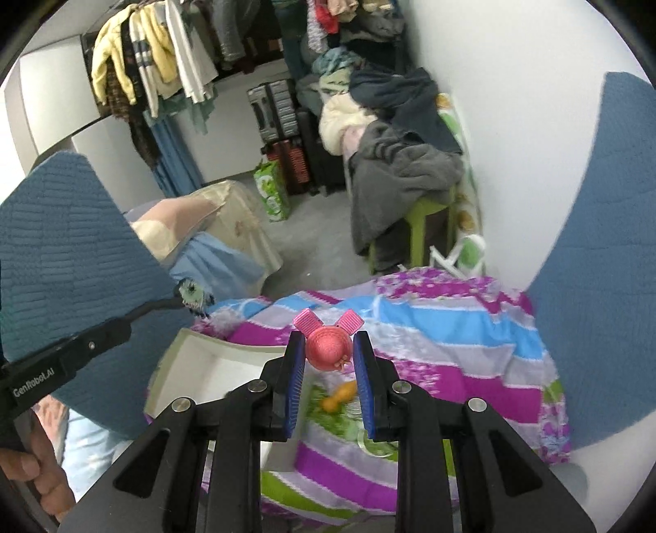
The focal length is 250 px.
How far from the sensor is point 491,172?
2.002 ft

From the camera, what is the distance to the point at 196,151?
2.011 metres

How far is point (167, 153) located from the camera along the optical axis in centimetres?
182.0

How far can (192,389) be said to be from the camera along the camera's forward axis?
40.4 cm

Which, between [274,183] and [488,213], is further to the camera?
[274,183]

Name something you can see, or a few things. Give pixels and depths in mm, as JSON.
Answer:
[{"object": "striped cloth", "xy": [431, 352], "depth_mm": 374}, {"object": "round pink hair clip", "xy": [328, 348], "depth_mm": 117}, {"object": "small greenish ornament", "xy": [192, 296], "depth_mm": 194}, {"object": "green stool", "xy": [422, 217], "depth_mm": 697}]

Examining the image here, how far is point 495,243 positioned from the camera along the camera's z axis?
2.199 feet

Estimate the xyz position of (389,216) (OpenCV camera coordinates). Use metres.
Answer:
(0.189, -0.170, 0.722)

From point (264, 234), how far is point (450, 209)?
27.81 inches

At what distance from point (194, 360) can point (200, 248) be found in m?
0.295

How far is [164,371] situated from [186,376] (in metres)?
0.056

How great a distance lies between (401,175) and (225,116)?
1896mm

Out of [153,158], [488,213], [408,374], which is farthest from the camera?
[153,158]

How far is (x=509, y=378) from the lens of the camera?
0.308m

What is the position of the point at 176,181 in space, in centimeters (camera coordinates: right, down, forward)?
(-146.0, -90.1, 204.0)

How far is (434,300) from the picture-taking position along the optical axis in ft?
1.443

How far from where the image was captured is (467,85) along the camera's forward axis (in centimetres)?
56.1

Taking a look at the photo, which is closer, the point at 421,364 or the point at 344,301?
the point at 421,364
